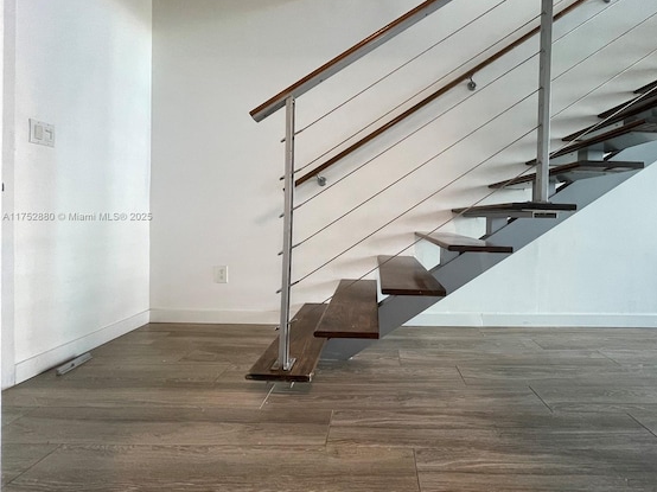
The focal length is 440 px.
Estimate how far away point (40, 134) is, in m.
1.807
